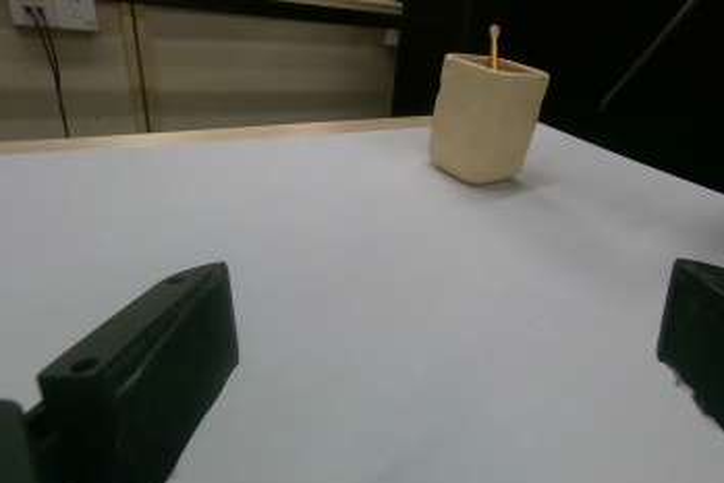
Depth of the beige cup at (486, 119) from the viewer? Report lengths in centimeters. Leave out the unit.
40.5
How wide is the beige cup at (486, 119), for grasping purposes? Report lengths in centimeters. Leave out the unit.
9.4
